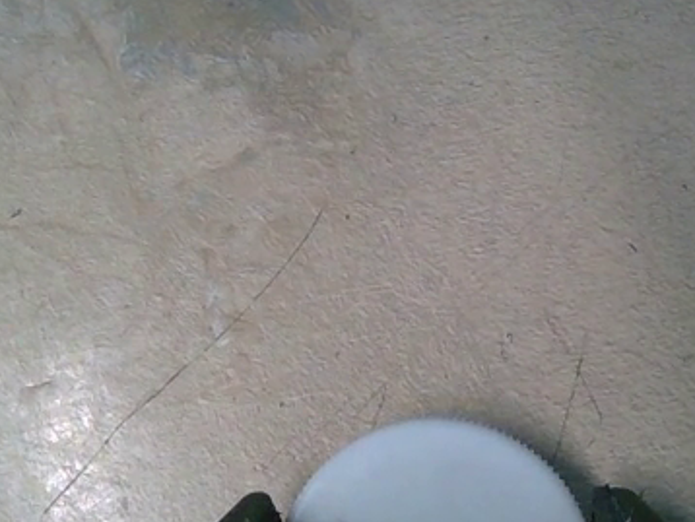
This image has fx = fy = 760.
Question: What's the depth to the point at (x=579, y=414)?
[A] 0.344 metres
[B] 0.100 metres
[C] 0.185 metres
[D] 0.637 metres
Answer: [B] 0.100 metres

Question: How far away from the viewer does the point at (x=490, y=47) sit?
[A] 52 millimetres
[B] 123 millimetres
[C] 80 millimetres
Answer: [B] 123 millimetres

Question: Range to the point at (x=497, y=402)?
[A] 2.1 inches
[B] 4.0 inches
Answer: [B] 4.0 inches

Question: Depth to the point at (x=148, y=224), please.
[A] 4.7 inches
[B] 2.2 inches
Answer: [A] 4.7 inches

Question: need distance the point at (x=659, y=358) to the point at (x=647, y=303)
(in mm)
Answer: 8 millimetres

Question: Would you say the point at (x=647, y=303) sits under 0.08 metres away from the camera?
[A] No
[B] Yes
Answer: [A] No

